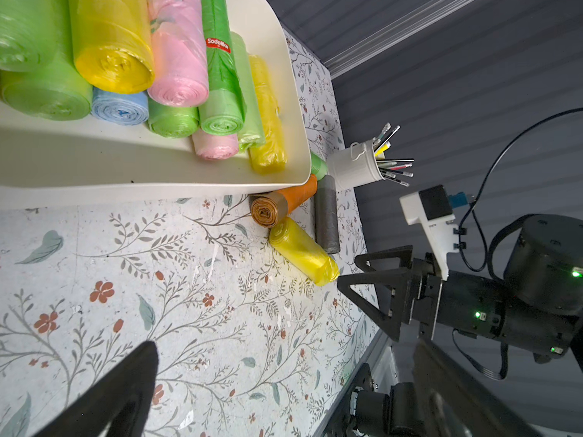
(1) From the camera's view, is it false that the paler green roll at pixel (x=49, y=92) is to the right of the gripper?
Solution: yes
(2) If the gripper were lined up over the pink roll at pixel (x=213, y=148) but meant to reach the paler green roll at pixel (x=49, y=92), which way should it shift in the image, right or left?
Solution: left
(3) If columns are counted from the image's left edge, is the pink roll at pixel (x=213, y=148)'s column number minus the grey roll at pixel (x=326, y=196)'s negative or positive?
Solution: negative
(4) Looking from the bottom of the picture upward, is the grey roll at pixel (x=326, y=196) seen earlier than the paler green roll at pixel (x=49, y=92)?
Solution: yes
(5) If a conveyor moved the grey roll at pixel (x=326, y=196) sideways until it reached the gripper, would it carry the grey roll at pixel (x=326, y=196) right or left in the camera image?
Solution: left
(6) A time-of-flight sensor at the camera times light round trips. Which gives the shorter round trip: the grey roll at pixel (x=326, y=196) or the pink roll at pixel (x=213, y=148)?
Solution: the pink roll
